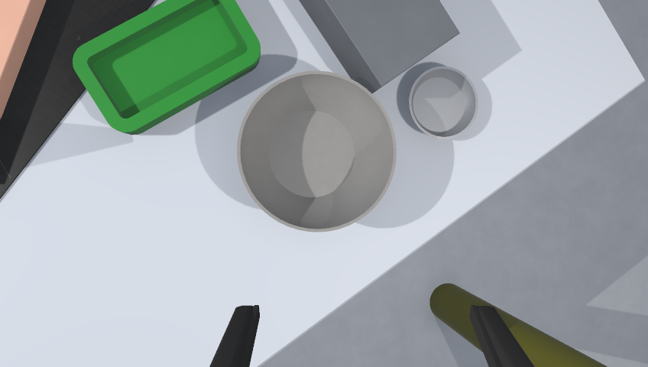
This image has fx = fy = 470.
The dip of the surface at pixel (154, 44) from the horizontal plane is 0°.
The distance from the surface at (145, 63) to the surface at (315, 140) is 13 cm.
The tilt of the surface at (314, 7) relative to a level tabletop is 90°.
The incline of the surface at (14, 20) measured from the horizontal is 0°.
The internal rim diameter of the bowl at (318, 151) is 10 cm.
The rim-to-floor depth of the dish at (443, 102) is 1 cm.
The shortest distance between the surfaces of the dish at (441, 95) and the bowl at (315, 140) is 4 cm.
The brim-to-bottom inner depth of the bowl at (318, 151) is 3 cm.
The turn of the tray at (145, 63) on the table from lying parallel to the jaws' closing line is 31°.
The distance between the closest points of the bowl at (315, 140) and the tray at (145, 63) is 3 cm.
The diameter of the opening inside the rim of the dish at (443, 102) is 5 cm.
